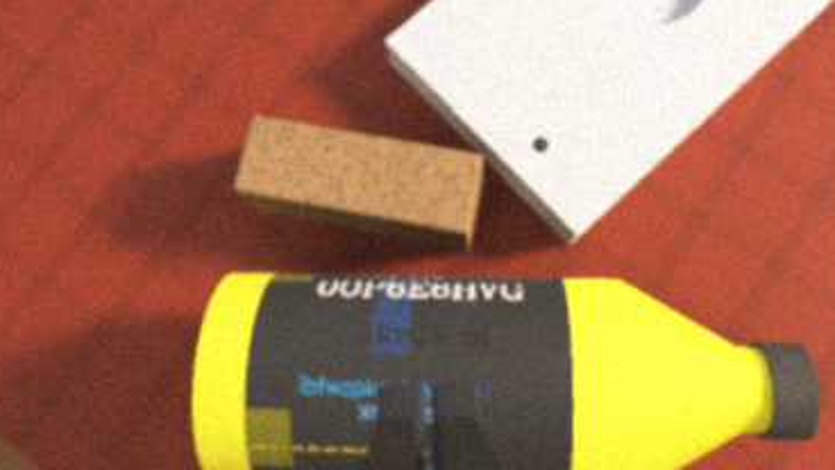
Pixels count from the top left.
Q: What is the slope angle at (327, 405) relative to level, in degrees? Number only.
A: 14
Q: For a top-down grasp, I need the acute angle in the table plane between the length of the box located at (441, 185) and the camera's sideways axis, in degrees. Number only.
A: 12
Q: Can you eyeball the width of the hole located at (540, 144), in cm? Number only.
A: 0.6
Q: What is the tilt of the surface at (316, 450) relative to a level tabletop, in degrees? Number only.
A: 39
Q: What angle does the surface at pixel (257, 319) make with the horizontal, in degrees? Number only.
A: 29
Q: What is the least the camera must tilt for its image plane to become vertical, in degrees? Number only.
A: 78
